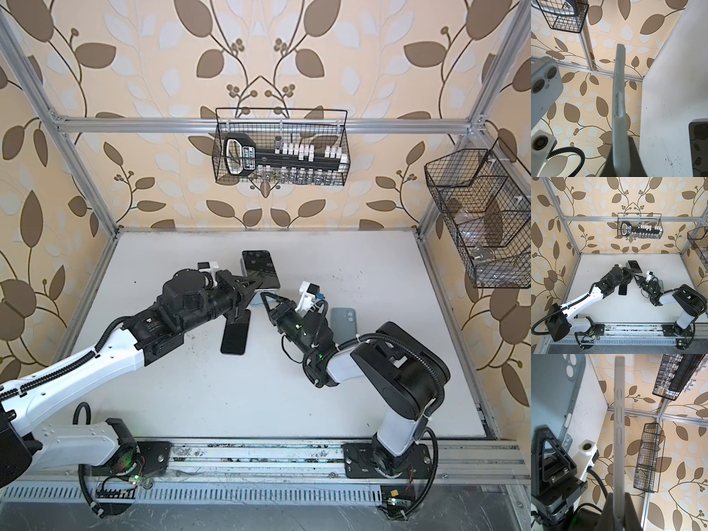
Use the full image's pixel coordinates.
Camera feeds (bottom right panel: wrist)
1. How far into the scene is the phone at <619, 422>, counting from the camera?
2.8 inches.
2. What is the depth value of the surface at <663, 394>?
14.3 inches.
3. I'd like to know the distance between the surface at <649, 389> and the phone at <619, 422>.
23.7 inches.
